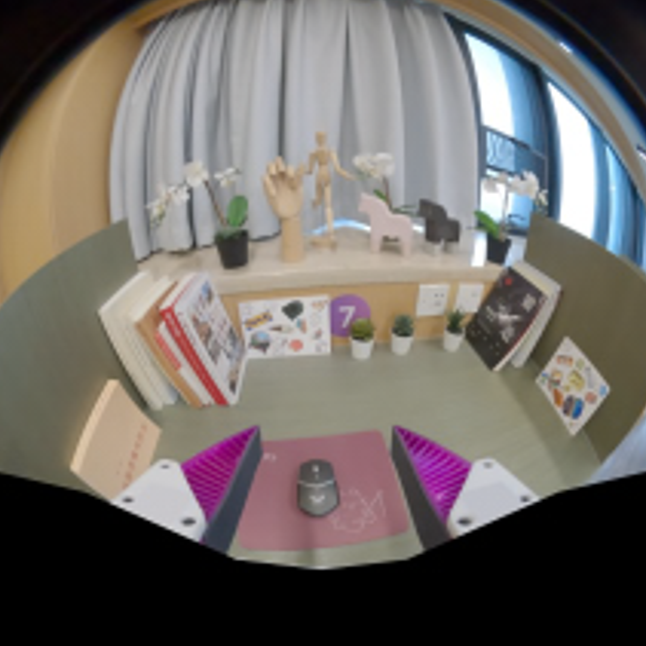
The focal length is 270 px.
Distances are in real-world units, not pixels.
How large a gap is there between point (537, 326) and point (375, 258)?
0.478 metres

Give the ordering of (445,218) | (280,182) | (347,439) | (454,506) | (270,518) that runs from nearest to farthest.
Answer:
(454,506) → (270,518) → (347,439) → (280,182) → (445,218)

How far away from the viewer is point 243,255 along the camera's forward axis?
0.618m

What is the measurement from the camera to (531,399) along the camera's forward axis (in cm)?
48.8

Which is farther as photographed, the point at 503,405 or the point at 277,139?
the point at 277,139

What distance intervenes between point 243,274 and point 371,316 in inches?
13.05

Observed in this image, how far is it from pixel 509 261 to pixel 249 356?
2.769 feet

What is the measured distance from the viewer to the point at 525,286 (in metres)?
0.542

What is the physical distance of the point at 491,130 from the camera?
822mm

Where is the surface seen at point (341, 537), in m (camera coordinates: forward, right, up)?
(0.302, 0.028, -0.320)

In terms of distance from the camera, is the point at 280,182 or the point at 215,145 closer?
the point at 280,182

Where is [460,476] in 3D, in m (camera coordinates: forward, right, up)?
(0.088, 0.059, -0.065)

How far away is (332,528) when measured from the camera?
317mm

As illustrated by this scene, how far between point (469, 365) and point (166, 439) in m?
0.739

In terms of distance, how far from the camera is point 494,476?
0.255 ft

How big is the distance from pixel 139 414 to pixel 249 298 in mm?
366

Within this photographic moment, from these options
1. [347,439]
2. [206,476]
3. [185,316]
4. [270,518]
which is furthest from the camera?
[347,439]

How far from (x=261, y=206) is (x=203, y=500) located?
0.860 meters

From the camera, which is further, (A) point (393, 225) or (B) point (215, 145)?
(B) point (215, 145)

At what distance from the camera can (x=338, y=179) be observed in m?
0.910

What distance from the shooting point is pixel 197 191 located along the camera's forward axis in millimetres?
713

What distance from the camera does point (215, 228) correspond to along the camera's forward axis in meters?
0.815

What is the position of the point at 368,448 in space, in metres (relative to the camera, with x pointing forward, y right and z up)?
(0.443, 0.083, -0.227)
